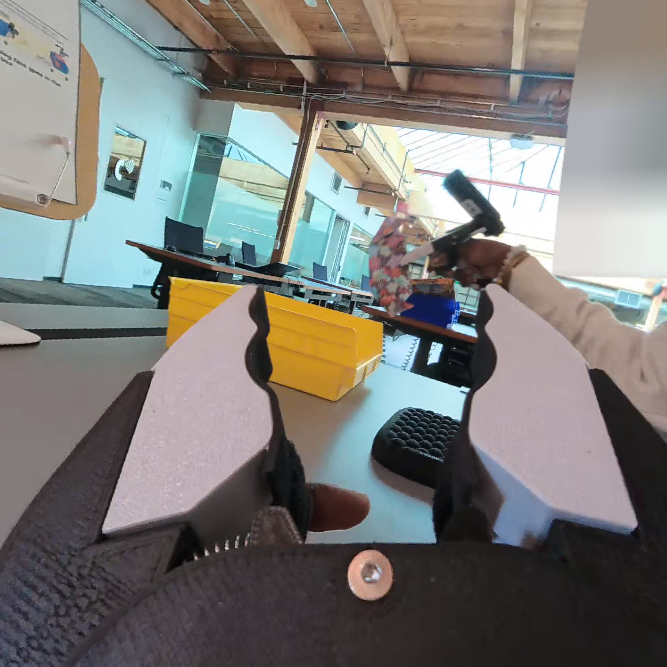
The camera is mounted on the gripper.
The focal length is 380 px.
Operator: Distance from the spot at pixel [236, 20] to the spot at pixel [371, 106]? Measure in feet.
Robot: 6.0
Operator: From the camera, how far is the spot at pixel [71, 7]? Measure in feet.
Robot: 1.6
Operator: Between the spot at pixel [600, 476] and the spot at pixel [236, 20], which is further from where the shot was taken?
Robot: spot at pixel [236, 20]
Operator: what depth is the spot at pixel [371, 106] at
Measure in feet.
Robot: 15.0
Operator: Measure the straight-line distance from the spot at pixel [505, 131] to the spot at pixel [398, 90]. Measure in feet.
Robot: 4.8
